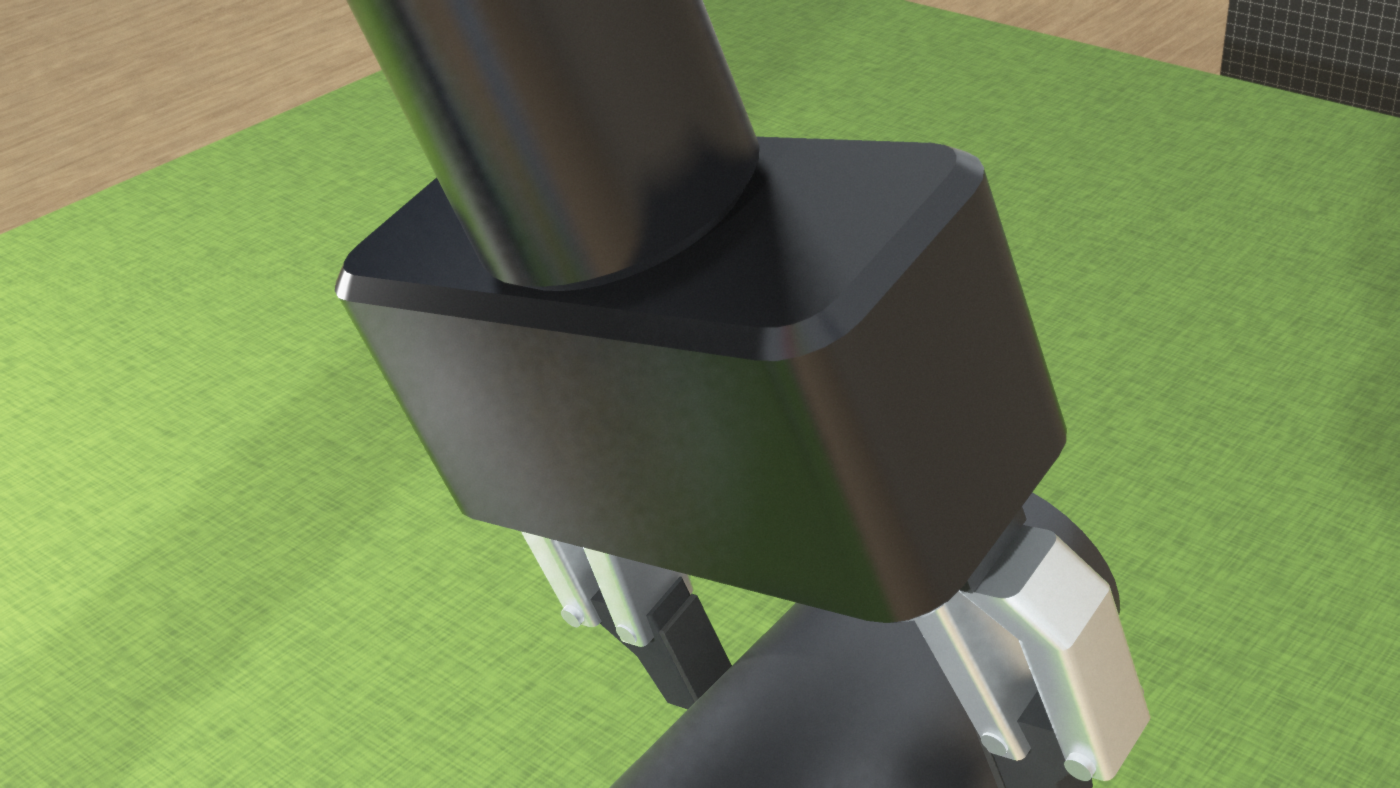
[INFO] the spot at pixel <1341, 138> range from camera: 135.1 centimeters
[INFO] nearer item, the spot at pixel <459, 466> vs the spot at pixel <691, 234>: the spot at pixel <691, 234>
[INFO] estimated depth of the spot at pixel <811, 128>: 140.2 centimeters
